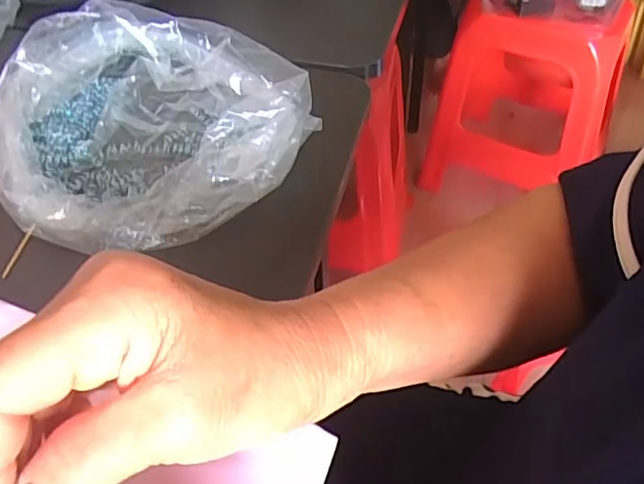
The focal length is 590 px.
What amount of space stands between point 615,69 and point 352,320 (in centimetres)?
121.9

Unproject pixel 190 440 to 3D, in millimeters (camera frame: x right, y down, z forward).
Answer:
(-39, 59, 181)

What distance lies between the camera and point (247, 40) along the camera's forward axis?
415mm

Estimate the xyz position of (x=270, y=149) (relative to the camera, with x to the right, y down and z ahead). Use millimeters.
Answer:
(-33, -58, 378)

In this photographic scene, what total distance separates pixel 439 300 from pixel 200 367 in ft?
0.402

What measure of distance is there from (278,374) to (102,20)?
31.6 cm

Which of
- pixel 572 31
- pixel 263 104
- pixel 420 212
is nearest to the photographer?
pixel 263 104

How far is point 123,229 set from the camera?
0.344 meters

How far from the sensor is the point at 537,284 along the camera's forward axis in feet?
0.978

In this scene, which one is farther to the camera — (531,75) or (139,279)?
(531,75)

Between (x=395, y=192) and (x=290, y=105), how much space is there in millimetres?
1029

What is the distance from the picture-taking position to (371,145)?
1.247 metres

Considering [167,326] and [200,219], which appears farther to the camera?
[200,219]

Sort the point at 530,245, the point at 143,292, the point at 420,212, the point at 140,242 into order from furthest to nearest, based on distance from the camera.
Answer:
the point at 420,212
the point at 140,242
the point at 530,245
the point at 143,292

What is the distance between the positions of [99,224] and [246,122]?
0.110m

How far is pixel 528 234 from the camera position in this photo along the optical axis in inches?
12.43

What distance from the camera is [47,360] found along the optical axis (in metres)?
0.175

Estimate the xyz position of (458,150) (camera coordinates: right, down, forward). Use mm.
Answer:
(343, -230, 1470)

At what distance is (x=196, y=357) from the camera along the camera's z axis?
17.9 cm

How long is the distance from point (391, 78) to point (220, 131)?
80.9 cm

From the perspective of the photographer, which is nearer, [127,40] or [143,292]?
[143,292]

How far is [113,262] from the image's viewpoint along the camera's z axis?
185mm

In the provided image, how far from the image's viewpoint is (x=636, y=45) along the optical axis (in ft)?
5.829
